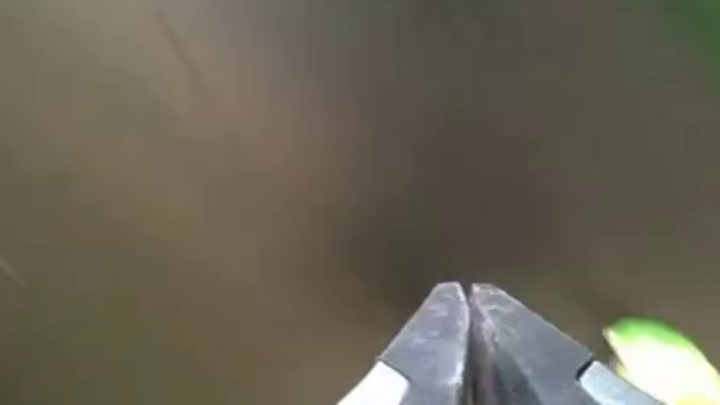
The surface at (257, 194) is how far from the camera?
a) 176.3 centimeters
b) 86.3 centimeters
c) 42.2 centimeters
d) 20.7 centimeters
d
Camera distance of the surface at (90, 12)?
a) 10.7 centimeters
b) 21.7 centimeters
b
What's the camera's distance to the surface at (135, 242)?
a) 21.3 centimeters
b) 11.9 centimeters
a
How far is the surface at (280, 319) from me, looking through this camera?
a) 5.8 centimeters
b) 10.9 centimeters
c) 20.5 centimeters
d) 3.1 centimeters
c
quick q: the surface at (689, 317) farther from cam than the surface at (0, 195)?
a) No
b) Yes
a
